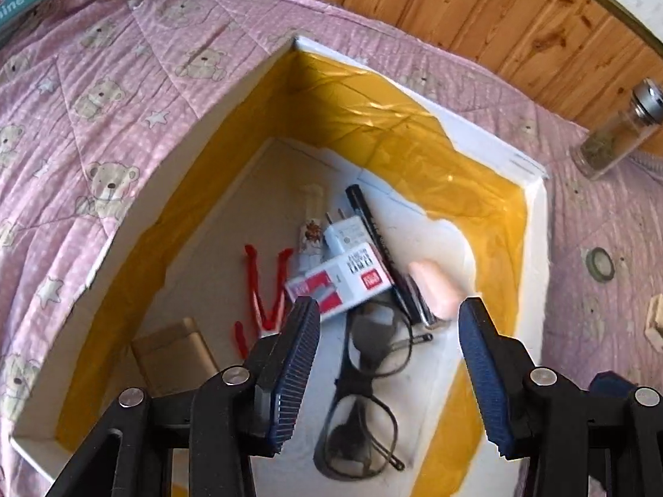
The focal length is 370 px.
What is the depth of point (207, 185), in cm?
22.9
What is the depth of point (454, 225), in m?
0.349
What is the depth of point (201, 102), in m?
0.327
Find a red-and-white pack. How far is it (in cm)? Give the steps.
Position in the image: (352, 277)
Endpoints: (326, 261), (350, 308)
Size in pixels = sqrt((350 - 326)^2 + (308 - 261)^2) = 53 px
Real size ≈ 3.9 cm
Depth = focal length * real size / size in pixels = 370 * 3.9 / 53 = 27.2 cm
